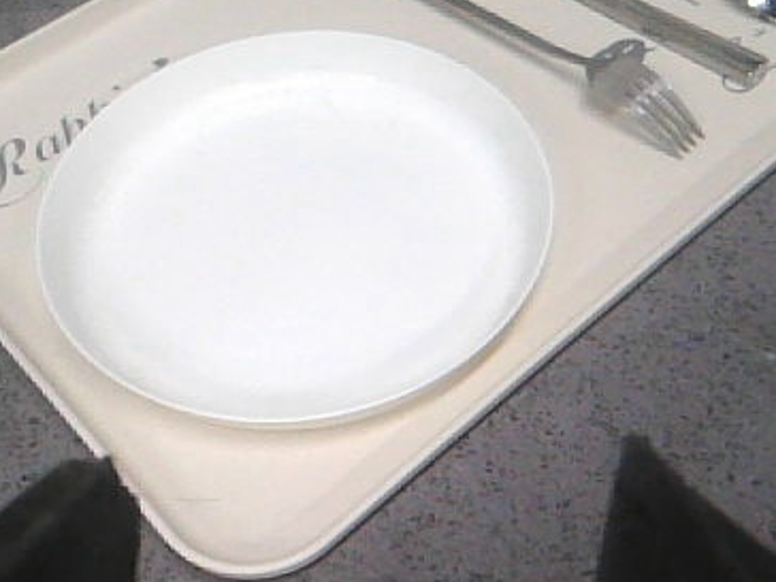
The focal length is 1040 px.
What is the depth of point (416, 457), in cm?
32.1
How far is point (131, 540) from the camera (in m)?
0.12
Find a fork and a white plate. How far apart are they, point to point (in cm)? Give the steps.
Fork: pixel (629, 90), depth: about 41.4 cm
White plate: pixel (297, 227), depth: about 38.6 cm
Difference in the image plane: about 14.1 cm
Depth difference = 41.4 - 38.6 = 2.8 cm
Distance = sqrt(difference in the image plane^2 + depth difference^2) = sqrt(14.1^2 + 2.8^2) = 14.4 cm
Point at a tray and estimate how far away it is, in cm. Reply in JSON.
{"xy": [250, 504], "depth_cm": 32.3}
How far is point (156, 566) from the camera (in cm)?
31.5
